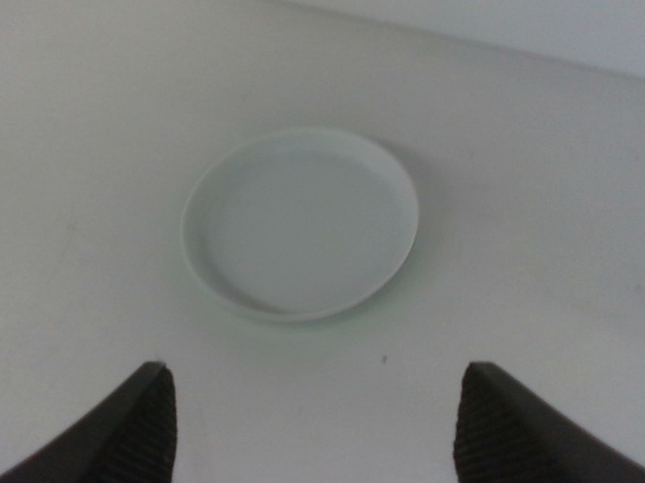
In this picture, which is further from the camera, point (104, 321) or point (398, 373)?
point (104, 321)

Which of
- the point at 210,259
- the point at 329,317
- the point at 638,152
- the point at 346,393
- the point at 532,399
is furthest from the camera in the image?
the point at 638,152

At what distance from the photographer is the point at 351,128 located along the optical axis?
554 millimetres

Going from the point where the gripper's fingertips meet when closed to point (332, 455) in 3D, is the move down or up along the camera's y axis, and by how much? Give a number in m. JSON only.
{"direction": "down", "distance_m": 0.104}

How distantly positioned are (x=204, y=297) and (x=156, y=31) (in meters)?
0.357

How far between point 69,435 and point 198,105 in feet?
1.770

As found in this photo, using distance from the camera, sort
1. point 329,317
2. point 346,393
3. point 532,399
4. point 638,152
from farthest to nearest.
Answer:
point 638,152
point 329,317
point 346,393
point 532,399

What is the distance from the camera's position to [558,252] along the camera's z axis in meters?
0.459

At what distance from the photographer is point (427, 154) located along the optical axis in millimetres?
526

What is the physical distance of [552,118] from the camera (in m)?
0.536

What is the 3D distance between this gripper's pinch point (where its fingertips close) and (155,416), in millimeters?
33

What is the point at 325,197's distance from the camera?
0.502 metres

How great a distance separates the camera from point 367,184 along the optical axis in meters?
0.505

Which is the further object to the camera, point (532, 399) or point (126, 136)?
point (126, 136)

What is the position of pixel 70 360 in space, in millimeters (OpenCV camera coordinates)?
(-189, 89, 445)

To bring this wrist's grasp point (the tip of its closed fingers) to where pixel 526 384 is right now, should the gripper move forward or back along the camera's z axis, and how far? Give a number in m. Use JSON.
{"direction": "forward", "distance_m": 0.285}

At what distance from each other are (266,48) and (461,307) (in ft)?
1.148

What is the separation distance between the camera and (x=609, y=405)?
15.43 inches

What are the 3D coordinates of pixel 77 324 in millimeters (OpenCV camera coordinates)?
(-191, 65, 463)

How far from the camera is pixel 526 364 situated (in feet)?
1.352

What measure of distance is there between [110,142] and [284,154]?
0.176 meters

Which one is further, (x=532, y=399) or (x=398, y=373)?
(x=398, y=373)

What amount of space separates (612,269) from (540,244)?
49mm

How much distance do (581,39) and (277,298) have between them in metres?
0.363

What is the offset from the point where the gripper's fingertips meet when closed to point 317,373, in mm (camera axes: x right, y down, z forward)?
(-2, 59, 302)

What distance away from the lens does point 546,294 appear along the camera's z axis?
441 millimetres

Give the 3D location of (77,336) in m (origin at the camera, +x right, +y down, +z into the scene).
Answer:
(-0.189, 0.073, 0.456)
